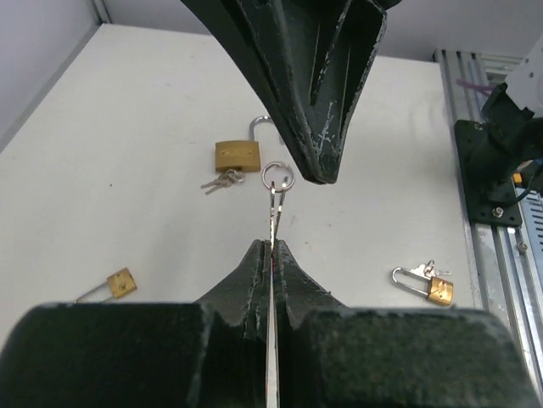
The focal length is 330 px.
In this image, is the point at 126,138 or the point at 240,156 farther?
the point at 126,138

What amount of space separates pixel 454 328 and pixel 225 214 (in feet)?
1.44

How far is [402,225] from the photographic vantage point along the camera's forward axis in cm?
46.0

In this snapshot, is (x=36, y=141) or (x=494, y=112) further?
(x=36, y=141)

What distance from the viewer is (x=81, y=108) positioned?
0.57m

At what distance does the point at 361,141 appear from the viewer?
54.0cm

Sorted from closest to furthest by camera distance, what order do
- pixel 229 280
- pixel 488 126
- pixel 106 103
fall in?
1. pixel 229 280
2. pixel 488 126
3. pixel 106 103

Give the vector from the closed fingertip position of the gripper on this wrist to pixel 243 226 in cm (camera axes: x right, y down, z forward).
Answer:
(-3.8, 0.8, 30.5)

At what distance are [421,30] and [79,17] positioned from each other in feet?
2.29

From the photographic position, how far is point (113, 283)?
398mm

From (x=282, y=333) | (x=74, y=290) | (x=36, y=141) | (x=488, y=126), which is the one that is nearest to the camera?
(x=282, y=333)

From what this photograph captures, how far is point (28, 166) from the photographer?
19.76 inches

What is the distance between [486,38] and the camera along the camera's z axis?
65.3cm

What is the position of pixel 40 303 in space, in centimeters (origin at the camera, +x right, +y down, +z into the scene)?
(-27.8, 11.5, 39.5)

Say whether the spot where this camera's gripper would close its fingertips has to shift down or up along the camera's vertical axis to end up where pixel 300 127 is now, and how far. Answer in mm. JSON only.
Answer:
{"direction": "up", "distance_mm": 51}

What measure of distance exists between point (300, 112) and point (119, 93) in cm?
55.8

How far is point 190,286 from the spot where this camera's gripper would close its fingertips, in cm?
28.9

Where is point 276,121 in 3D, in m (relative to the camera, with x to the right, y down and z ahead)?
(0.002, -0.038, 0.147)

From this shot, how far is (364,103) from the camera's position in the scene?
587 millimetres

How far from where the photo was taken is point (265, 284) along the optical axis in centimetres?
9.3

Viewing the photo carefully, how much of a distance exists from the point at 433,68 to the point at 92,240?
2.192ft

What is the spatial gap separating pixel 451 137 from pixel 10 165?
70.2 centimetres

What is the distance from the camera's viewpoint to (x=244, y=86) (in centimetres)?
60.4

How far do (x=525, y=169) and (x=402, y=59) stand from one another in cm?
33.7

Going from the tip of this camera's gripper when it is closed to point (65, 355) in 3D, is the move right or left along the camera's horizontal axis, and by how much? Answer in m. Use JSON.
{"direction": "left", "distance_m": 0.019}

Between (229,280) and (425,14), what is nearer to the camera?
(229,280)

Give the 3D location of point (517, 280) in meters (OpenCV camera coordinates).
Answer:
(0.317, 0.095, 0.423)
